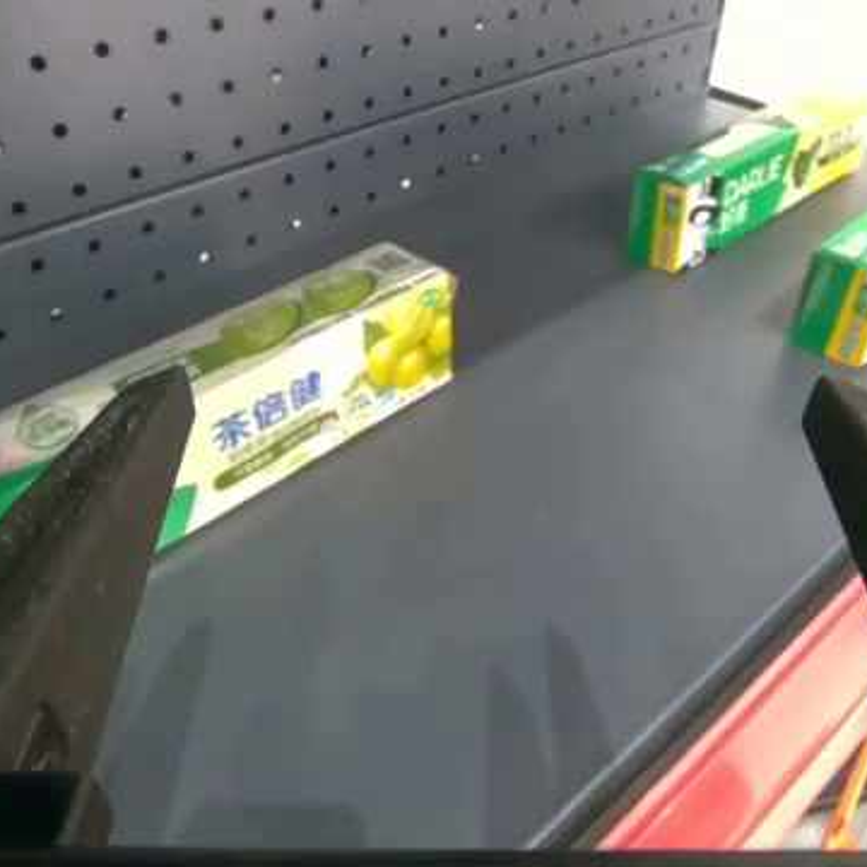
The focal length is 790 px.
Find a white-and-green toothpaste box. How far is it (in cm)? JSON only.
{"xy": [309, 362], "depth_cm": 26.7}
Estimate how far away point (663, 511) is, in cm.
27.6
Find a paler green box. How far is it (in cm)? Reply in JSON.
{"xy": [721, 184], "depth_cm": 38.7}
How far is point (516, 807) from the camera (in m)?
0.201
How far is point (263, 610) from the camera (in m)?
0.245
